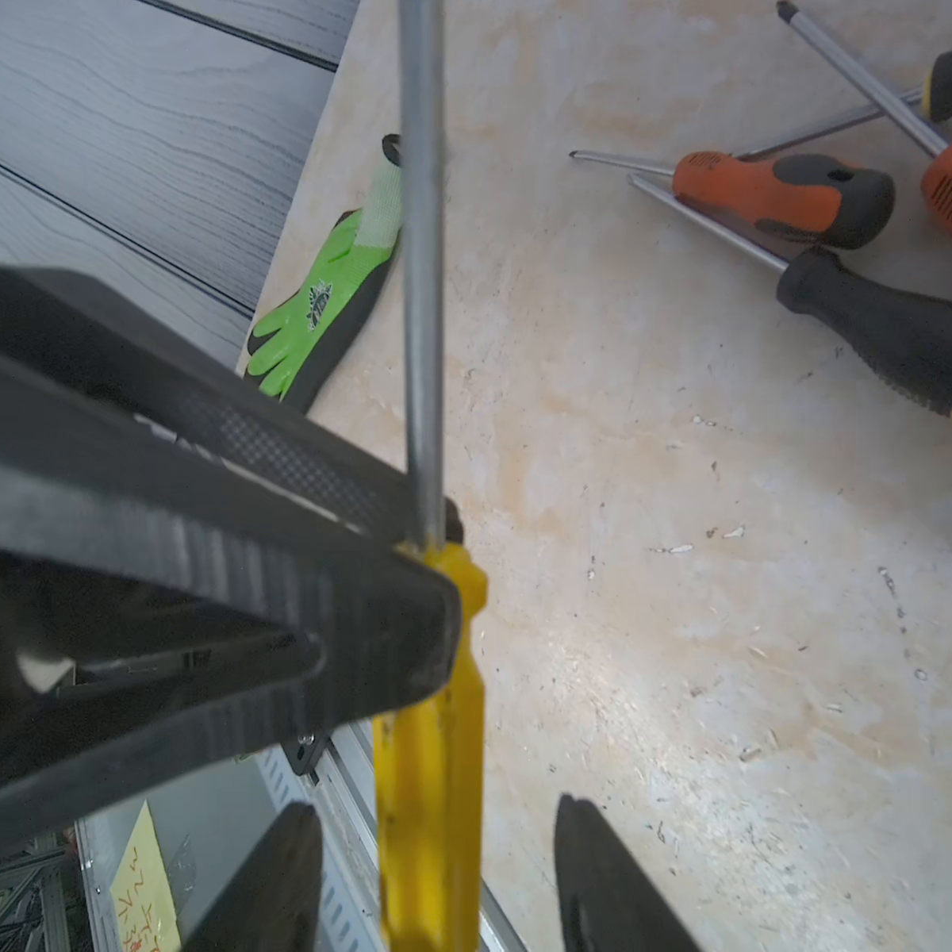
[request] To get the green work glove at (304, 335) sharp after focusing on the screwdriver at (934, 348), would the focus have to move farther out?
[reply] yes
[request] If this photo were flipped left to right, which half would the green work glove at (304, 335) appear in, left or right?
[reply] right
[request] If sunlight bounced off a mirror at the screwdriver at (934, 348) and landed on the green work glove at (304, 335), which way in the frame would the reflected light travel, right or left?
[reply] left
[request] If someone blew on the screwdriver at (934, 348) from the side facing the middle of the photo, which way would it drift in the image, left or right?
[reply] right
